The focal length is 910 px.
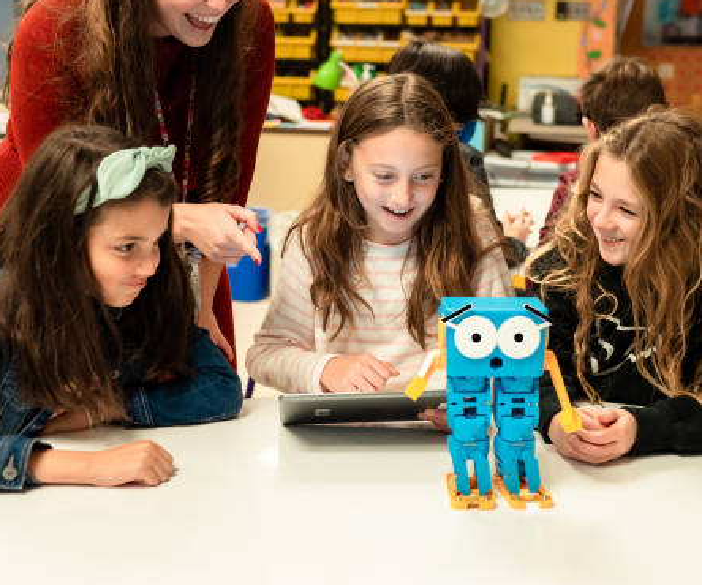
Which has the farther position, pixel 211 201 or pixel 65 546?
pixel 211 201

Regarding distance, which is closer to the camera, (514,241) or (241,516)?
(241,516)

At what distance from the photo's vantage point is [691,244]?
132cm

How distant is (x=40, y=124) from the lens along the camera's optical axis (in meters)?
1.36

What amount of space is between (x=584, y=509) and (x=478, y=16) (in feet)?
13.3

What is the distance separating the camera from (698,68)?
5.65m

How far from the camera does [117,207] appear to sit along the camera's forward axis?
44.2 inches

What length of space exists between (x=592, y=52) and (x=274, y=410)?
14.2ft

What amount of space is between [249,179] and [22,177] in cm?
56

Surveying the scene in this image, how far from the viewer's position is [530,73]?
5179 millimetres

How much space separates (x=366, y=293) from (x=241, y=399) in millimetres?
310

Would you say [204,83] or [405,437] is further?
[204,83]

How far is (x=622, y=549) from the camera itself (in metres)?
0.94

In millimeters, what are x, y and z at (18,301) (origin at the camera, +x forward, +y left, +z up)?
(1102, 400, -10)

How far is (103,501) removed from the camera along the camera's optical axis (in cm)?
102

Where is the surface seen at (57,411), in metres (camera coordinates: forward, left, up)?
(1.19, 0.38, -0.15)

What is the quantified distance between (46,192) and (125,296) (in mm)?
160

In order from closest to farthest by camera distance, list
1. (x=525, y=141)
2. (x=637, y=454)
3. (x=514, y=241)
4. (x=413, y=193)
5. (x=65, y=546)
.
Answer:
(x=65, y=546), (x=637, y=454), (x=413, y=193), (x=514, y=241), (x=525, y=141)

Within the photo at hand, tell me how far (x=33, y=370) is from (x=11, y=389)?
42mm

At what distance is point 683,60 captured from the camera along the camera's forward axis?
5652 mm

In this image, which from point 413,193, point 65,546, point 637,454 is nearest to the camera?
point 65,546

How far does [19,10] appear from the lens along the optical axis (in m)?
1.46

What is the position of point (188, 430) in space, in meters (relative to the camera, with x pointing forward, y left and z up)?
(1.23, 0.22, -0.18)
